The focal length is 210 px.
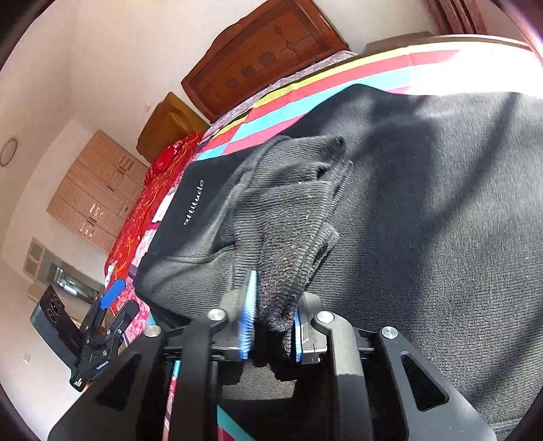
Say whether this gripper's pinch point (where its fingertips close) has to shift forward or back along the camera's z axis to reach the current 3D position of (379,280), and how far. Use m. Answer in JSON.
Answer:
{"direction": "back", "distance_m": 0.028}

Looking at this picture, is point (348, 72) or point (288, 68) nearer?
point (348, 72)

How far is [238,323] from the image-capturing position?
0.073 m

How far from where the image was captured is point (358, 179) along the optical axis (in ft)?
0.451

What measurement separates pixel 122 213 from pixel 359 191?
4.368 meters

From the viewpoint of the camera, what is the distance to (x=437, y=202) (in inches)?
3.79

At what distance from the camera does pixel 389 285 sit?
0.319 ft

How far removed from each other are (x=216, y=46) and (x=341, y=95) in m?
1.841

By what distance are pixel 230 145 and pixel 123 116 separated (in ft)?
11.727

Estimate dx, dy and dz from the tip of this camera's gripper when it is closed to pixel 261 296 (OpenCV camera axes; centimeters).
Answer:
(-0.6, -0.3, -3.5)

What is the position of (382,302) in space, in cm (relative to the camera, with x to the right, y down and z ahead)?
(5.8, 4.2, 9.5)

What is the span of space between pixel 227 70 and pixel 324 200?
192.4 cm

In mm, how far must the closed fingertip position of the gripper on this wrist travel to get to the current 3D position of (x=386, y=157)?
117

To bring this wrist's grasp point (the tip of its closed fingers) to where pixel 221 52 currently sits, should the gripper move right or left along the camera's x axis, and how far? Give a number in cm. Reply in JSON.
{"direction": "left", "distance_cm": 43.5}

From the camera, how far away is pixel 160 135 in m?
2.550

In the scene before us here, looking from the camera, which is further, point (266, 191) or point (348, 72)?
point (348, 72)

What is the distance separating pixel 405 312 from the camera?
85 millimetres

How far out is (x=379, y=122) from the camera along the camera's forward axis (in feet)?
0.478

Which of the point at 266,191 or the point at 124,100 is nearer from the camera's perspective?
the point at 266,191

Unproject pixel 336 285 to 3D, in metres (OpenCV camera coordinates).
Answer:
(0.036, 0.036, 0.113)

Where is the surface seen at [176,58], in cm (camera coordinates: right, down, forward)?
(-99.2, -169.8, 149.8)

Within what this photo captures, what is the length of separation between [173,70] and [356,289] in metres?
2.543

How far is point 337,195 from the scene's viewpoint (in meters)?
0.133

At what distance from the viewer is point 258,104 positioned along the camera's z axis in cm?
48.5

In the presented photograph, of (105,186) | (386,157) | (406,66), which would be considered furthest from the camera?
(105,186)

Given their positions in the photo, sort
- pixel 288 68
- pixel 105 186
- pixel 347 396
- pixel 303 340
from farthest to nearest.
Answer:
pixel 105 186 → pixel 288 68 → pixel 303 340 → pixel 347 396

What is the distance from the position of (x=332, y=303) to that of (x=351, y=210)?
0.060 meters
